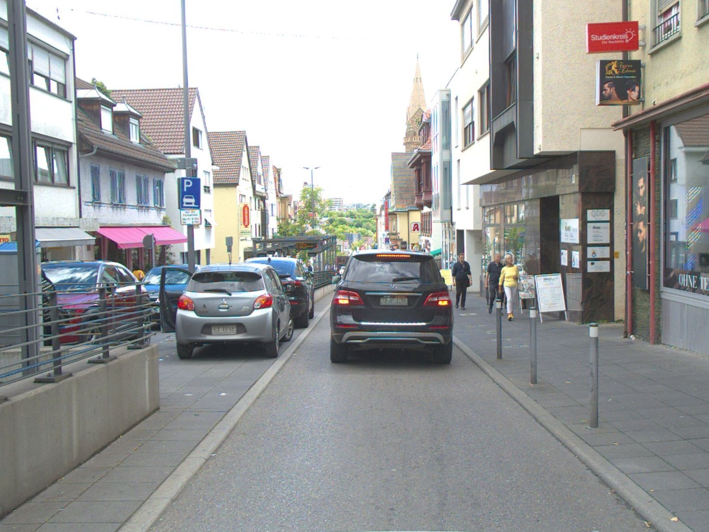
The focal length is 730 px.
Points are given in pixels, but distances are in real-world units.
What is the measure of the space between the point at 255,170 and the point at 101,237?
45.6 m

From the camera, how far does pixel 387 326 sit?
10.5 m

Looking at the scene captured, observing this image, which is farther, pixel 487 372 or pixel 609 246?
pixel 609 246

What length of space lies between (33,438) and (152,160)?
120 feet

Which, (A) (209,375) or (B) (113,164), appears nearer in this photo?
(A) (209,375)

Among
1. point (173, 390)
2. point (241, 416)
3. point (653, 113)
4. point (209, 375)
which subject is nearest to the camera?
point (241, 416)

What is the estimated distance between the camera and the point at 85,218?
3209cm

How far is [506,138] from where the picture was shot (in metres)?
19.8

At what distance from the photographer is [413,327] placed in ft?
34.4

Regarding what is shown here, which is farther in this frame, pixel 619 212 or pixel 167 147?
pixel 167 147

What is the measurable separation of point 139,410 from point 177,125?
44201mm

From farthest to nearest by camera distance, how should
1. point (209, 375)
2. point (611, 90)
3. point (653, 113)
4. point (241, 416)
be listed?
1. point (611, 90)
2. point (653, 113)
3. point (209, 375)
4. point (241, 416)

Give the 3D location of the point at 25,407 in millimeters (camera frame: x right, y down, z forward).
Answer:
(-2056, 844, 4637)

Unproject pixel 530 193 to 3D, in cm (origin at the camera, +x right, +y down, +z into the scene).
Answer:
(504, -197, 2070)

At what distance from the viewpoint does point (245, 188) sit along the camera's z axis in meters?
72.3

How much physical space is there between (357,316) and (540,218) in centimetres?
1088

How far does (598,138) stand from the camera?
15879mm

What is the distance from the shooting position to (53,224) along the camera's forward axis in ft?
87.5

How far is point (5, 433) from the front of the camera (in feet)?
14.2

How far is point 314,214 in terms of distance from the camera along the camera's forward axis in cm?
5192

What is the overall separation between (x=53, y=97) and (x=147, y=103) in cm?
2192

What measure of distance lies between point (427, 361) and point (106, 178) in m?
27.3

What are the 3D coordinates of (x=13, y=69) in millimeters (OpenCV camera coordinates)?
(-2853, -1569, 6186)
